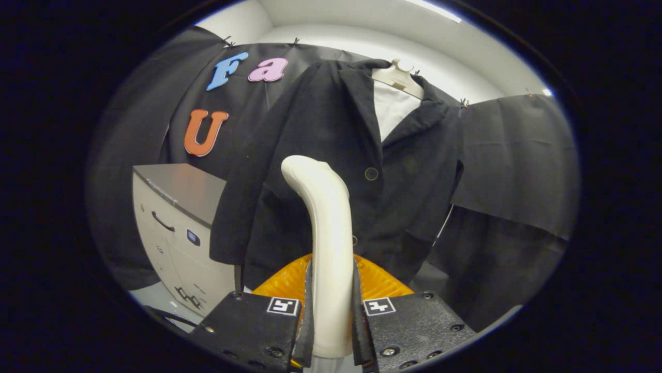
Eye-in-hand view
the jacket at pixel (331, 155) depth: 25cm
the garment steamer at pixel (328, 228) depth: 11cm
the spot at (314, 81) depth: 25cm
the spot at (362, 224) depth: 26cm
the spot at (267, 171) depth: 24cm
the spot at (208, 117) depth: 62cm
